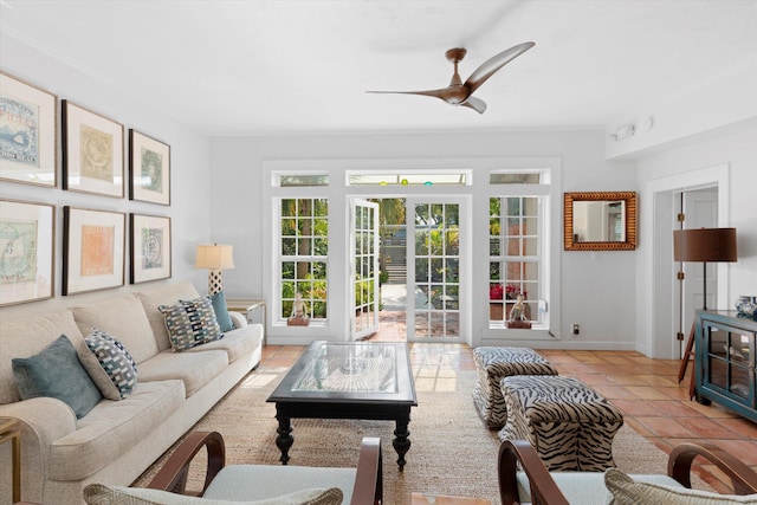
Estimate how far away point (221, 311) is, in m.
3.89
